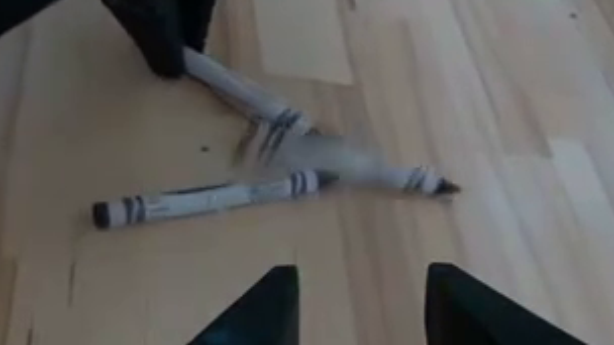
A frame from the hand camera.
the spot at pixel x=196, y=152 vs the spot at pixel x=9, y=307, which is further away the spot at pixel x=196, y=152
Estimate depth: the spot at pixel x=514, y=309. 8.7 centimetres
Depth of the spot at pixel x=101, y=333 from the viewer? 19.1 centimetres
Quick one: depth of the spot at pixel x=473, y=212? 27.1 centimetres
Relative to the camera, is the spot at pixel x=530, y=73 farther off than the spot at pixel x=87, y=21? yes
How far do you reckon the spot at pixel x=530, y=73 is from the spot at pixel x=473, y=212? 11.0 centimetres
